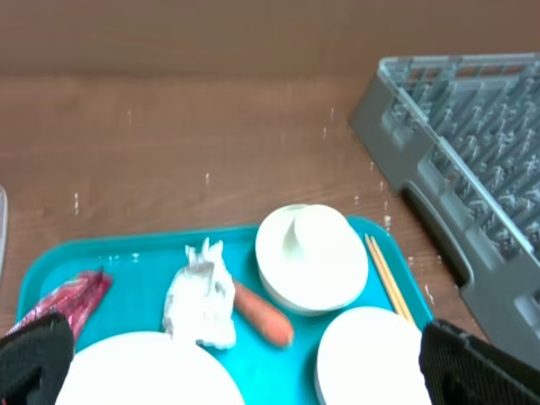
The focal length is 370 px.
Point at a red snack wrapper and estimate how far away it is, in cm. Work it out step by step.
Location: (72, 299)
Endpoints: (48, 295), (81, 328)
Span in pixels = sqrt((81 - 48)^2 + (328 - 295)^2) = 47 px
Real span ≈ 4.4 cm
Distance = focal length * real span / span in pixels = 370 * 4.4 / 47 = 34.6 cm
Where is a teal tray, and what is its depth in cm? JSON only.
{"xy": [142, 259], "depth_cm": 39.6}
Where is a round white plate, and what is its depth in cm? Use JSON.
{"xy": [140, 369], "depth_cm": 31.9}
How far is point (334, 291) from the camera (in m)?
0.353
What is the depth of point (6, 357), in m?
0.070
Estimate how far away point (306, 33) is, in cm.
59.1
